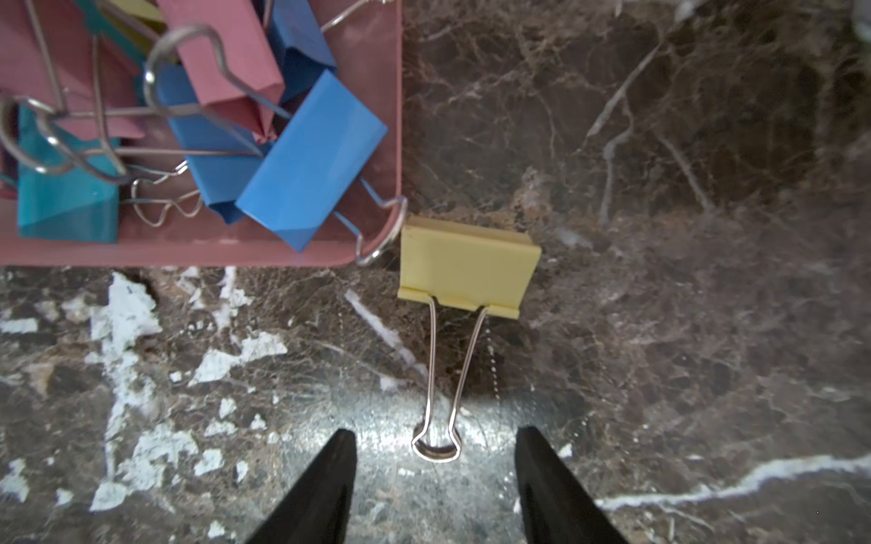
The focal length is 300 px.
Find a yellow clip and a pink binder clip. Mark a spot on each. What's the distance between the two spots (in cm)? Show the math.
Yellow clip: pixel (467, 265), depth ≈ 11.5 cm
Pink binder clip: pixel (83, 127), depth ≈ 11.6 cm
Gap across the image ≈ 15.5 cm
Depth gap = 11.6 - 11.5 = 0.1 cm
Straight-line distance = sqrt(gap across the image^2 + depth gap^2) = sqrt(15.5^2 + 0.1^2) = 15.5 cm
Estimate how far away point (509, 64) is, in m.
0.128
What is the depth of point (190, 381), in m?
0.138
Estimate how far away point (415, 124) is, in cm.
13.0
